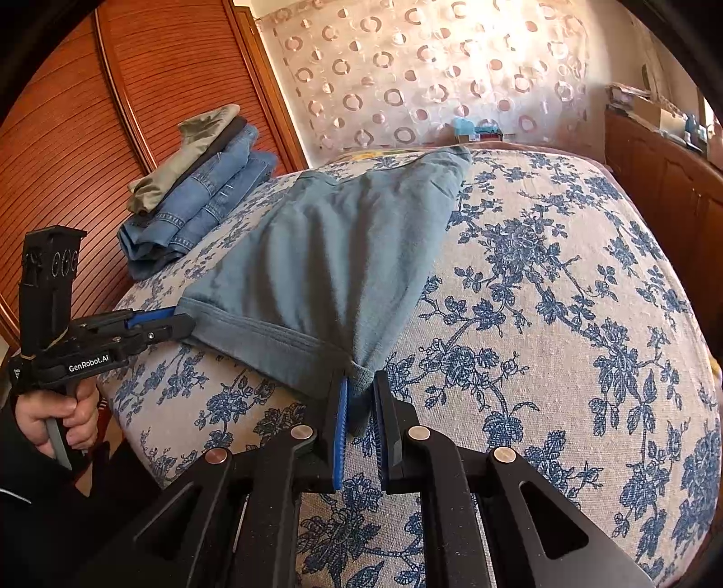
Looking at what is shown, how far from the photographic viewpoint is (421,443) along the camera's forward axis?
7.2 centimetres

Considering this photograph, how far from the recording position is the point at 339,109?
1.787 meters

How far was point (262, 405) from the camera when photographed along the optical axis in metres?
0.145

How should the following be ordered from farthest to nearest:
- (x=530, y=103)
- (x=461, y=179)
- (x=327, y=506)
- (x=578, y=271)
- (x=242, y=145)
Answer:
(x=530, y=103), (x=242, y=145), (x=461, y=179), (x=578, y=271), (x=327, y=506)

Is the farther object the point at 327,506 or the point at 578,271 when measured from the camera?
the point at 578,271

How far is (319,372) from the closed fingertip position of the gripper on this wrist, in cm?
2.4

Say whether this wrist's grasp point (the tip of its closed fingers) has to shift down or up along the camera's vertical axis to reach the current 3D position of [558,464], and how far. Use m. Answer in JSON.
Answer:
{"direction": "down", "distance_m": 0.027}

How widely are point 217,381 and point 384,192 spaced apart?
21.2cm

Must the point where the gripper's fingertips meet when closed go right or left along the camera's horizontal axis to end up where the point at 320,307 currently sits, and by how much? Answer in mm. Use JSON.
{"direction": "left", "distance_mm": 23}

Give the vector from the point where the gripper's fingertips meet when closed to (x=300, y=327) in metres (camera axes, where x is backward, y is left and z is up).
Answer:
(-0.031, 0.034, 0.027)

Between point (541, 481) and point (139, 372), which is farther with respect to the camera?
point (139, 372)

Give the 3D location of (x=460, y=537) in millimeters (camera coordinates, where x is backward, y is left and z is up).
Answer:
(-40, -21, -46)

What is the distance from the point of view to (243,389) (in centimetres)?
15.6

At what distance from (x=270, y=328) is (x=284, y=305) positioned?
0.018m

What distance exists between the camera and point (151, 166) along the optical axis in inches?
26.11

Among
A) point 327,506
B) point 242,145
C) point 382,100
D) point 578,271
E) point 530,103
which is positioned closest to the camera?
point 327,506

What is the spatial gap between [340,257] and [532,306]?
12.9 cm

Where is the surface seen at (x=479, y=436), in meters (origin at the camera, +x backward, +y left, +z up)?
(-0.104, -0.052, -0.054)

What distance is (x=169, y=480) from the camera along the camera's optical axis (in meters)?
0.119

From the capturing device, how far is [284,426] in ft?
0.436

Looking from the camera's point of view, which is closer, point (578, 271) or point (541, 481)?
point (541, 481)

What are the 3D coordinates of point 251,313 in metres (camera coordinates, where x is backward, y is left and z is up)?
(-0.186, 0.074, -0.001)

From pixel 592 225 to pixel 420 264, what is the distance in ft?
0.556

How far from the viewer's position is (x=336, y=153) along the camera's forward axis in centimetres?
210.4

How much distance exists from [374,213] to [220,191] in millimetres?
306

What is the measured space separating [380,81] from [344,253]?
6.891ft

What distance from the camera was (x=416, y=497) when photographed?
9.4 cm
